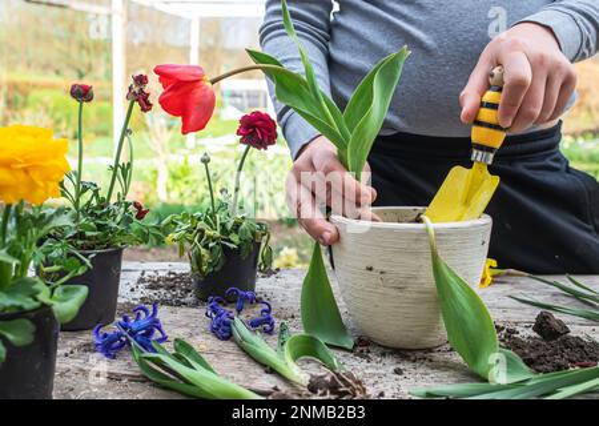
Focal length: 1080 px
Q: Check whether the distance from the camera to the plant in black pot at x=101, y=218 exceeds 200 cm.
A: No
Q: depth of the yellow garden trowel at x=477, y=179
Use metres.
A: Around 1.229 m
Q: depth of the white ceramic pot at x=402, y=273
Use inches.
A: Around 45.7 in
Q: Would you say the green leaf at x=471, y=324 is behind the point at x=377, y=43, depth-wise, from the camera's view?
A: No
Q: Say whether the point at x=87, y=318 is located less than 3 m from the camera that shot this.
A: Yes
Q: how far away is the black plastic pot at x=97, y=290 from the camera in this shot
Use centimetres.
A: Around 125.3 cm
